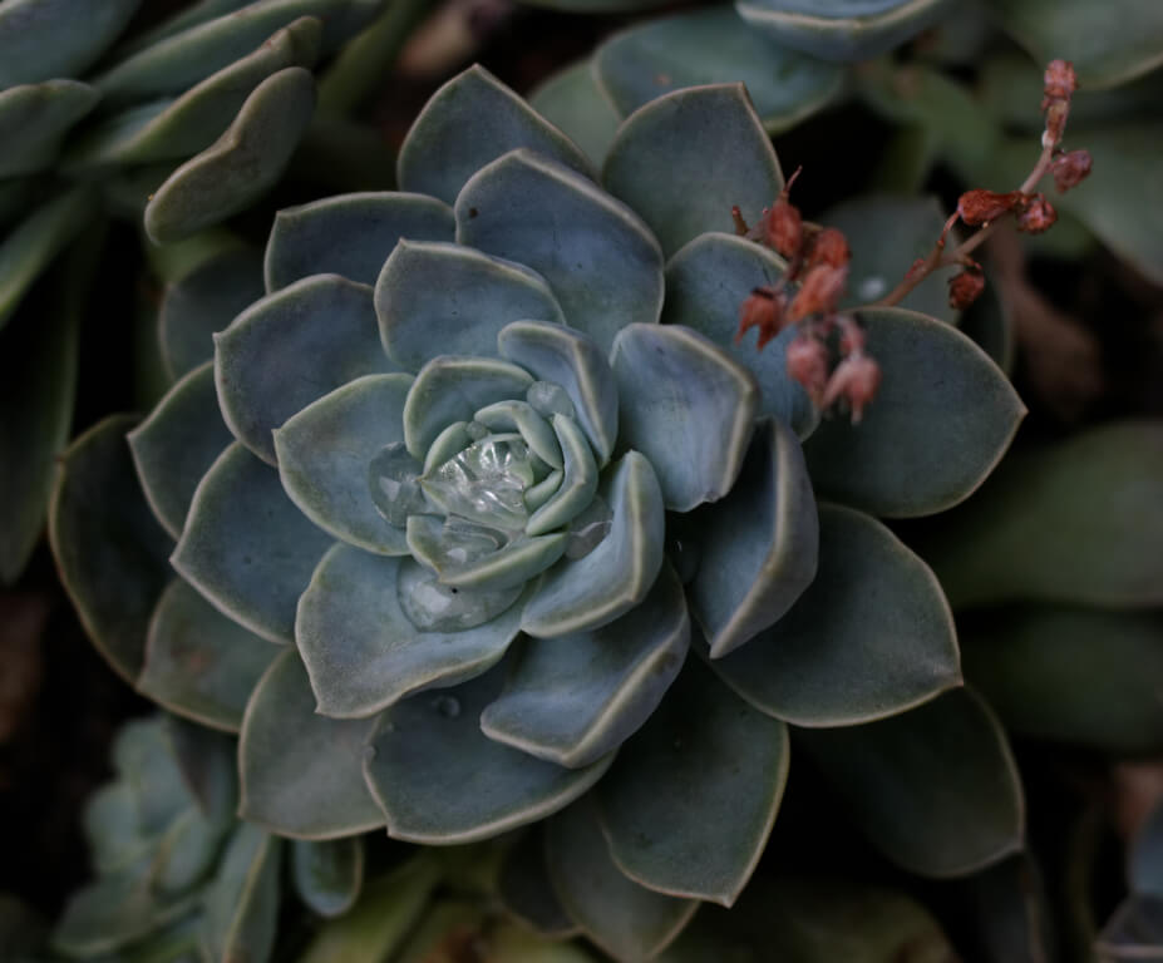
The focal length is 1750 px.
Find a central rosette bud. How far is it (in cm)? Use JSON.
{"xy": [486, 489], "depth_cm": 26.6}
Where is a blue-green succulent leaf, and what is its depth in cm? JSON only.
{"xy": [107, 543], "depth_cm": 30.8}
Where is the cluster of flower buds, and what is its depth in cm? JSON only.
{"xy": [809, 309], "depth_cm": 23.2}
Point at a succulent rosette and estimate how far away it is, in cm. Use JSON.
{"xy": [548, 527], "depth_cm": 26.1}
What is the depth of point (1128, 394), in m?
0.389
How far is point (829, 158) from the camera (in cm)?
36.1
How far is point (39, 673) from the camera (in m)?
0.375
